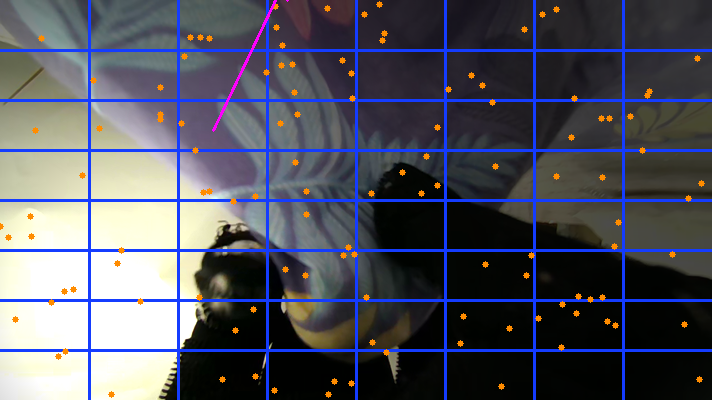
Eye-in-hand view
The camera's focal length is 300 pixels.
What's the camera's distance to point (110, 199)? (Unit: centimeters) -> 45.7cm
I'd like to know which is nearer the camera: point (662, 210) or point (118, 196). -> Point (662, 210)
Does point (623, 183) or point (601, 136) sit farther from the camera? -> Point (623, 183)
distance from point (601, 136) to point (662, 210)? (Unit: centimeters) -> 21.0cm
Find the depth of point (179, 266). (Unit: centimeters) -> 55.2cm
